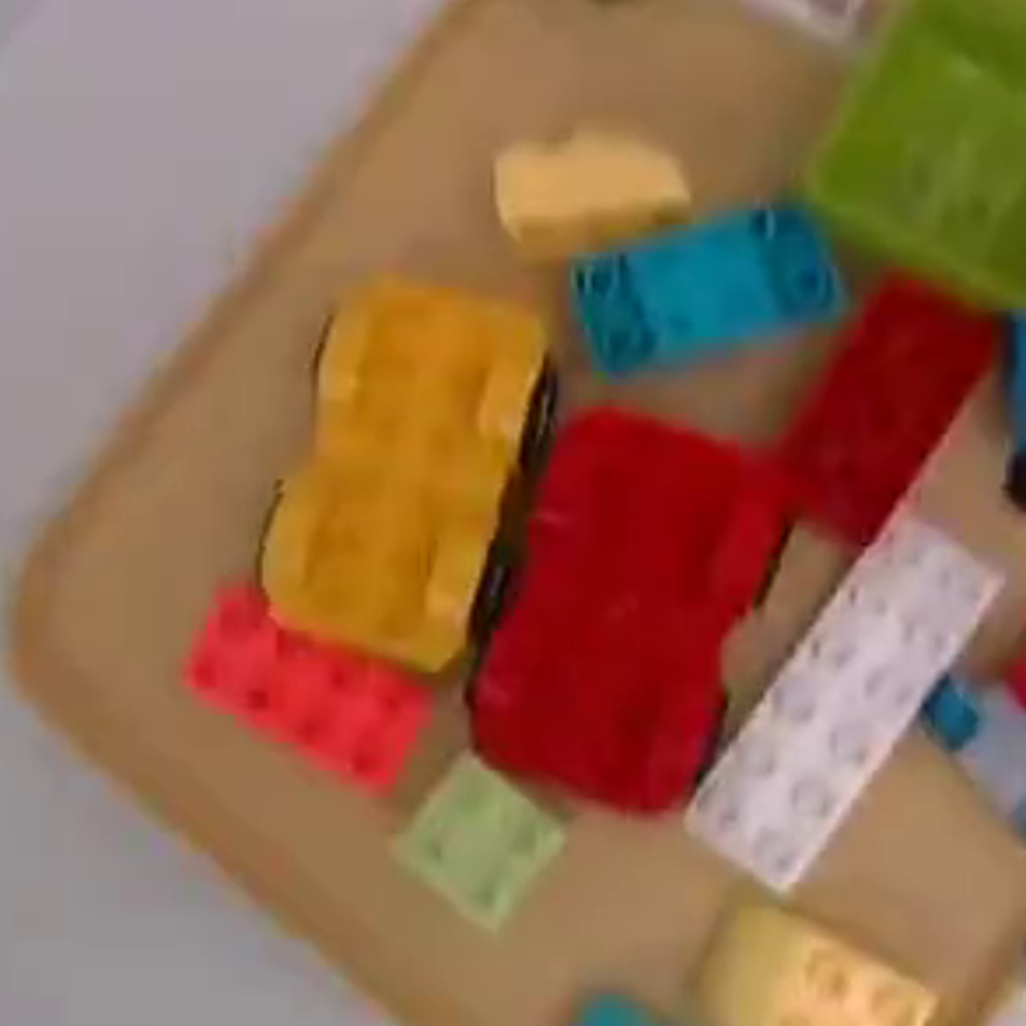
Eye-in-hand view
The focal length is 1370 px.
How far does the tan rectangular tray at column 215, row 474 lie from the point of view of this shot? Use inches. 15.4in
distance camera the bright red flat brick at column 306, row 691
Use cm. 36.7cm
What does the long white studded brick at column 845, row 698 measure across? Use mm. 34mm
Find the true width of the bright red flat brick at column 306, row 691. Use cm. 2.9cm
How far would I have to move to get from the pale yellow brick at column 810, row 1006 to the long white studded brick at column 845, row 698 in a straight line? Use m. 0.074m
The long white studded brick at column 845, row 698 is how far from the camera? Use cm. 34.1cm
